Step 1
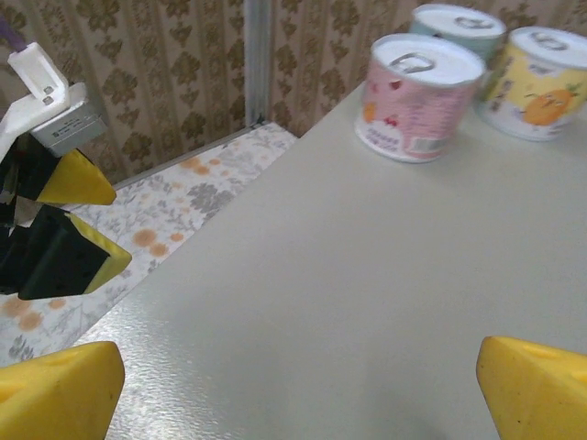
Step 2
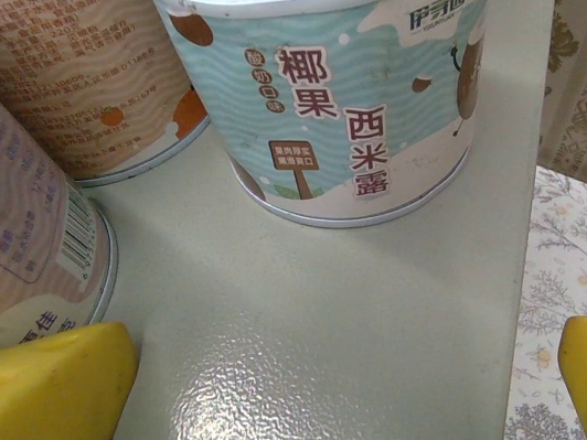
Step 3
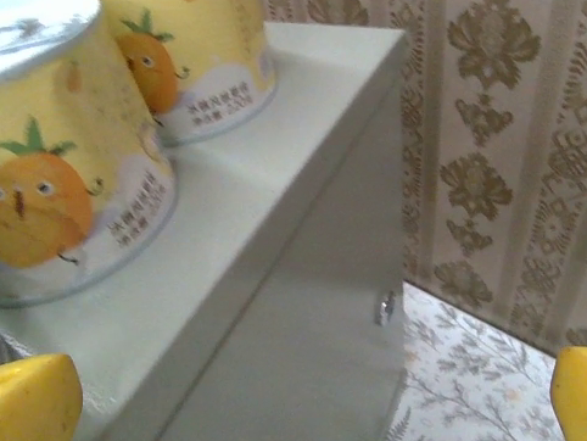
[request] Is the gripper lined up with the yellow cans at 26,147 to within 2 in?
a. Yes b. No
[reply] b
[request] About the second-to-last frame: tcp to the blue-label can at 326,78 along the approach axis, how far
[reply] 0.3 in.
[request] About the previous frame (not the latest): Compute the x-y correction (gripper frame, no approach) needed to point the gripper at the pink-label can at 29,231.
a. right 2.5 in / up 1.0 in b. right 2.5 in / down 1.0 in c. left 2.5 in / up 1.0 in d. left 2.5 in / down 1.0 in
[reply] c
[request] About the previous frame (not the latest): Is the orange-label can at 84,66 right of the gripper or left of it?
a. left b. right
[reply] a
